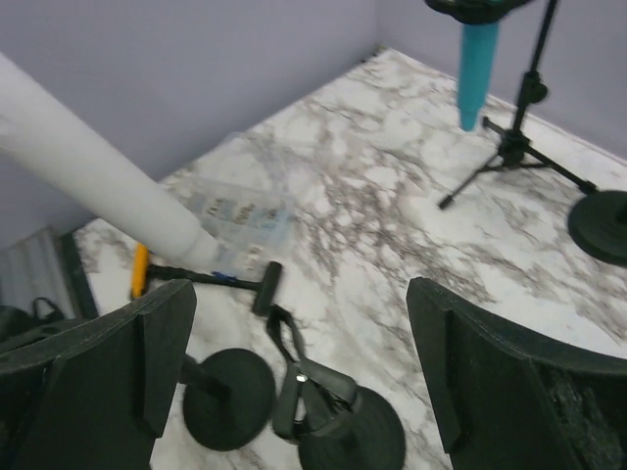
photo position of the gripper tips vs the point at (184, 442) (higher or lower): higher
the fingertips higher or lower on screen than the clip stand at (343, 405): higher
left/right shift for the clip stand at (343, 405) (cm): right by 2
